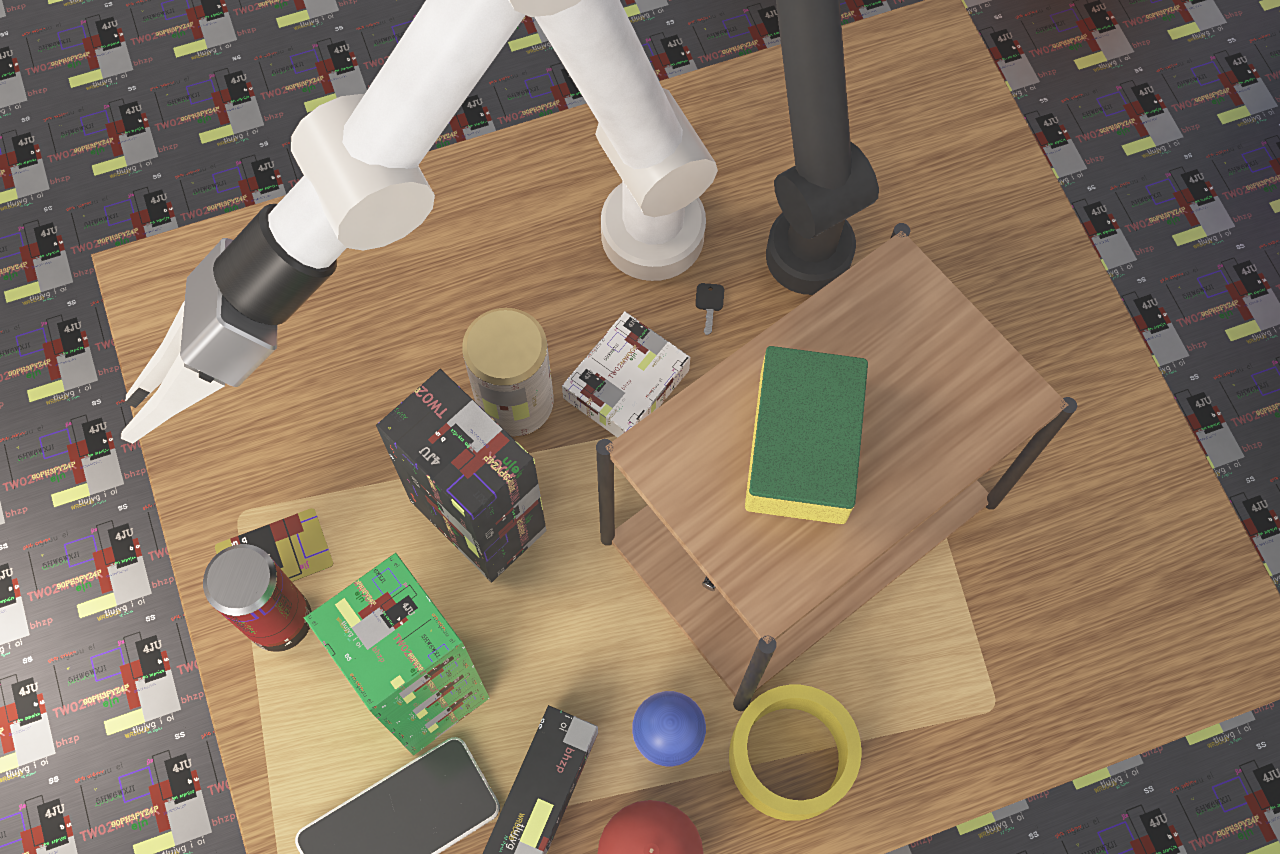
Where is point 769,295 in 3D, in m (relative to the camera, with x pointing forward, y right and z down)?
(1.259, 0.114, -0.116)

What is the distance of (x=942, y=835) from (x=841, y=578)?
0.993 meters

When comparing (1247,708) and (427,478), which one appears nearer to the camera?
(427,478)

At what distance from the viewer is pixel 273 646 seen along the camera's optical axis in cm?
111.8

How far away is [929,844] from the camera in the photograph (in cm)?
180.0

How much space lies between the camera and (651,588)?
1152 millimetres

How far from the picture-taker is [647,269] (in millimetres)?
1239

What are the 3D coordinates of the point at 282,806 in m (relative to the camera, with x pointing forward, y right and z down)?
(1.098, -0.276, 0.293)

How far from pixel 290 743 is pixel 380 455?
0.246m

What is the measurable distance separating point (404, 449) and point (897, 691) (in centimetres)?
43.8

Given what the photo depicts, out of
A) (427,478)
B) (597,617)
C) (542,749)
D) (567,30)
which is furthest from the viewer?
(597,617)

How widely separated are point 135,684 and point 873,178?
1232 mm

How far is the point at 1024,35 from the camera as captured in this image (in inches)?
88.05

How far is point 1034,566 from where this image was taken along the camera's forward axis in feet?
3.852

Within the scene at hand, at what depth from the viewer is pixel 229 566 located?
1027mm

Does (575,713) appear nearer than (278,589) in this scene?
No

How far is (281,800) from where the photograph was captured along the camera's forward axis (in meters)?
1.100
